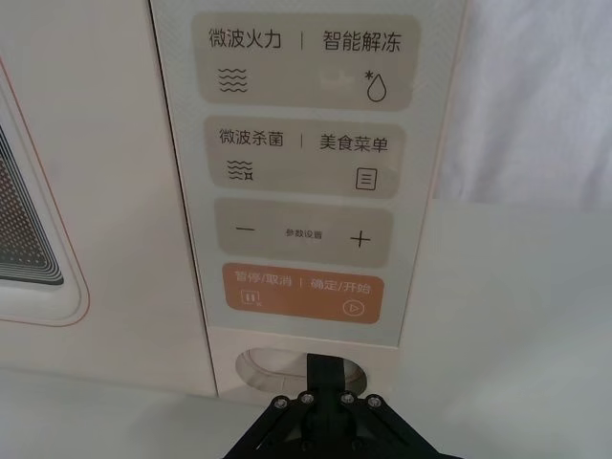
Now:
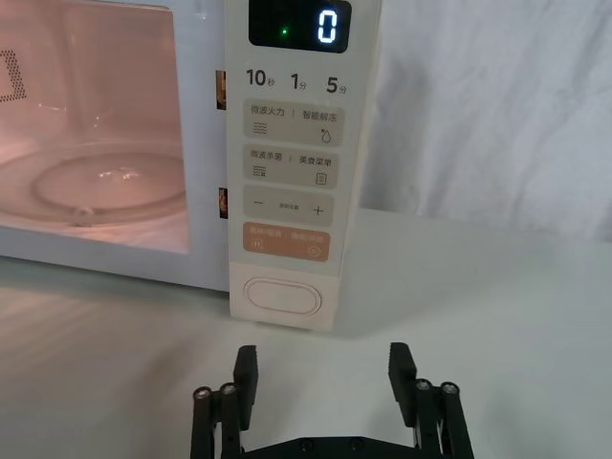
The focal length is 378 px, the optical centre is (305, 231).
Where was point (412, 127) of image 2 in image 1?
[457, 86]
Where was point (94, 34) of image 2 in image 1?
out of view
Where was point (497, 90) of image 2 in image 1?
[578, 24]
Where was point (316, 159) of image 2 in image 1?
[354, 139]
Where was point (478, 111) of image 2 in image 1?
[548, 57]
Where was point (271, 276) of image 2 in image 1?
[279, 346]
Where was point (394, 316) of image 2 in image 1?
[471, 370]
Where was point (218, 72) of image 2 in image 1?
out of view
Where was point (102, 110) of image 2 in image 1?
hidden
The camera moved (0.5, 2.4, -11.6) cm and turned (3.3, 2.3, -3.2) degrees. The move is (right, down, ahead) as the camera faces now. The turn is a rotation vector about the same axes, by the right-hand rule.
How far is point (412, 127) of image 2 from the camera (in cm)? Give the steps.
Same point in image 1: (457, 86)
Lens distortion: small
With the camera's turn undone = (457, 86) rotated by (-3.3, -2.3, 3.2) degrees = (444, 120)
Shift in x = 444 - 412 = 32 px
Pixels from centre = 444 - 305 = 139 px
Depth = (focal length * move right - pixels from centre * move ahead) / shift = (378 * 0.5 - 139 * (-11.6)) / 32 = (189 - (-1612.4)) / 32 = 1801.4 / 32 = 56.3 cm
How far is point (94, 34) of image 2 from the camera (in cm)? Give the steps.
Same point in image 1: out of view, so can't triangulate
Depth by eye ~ 49.0 cm
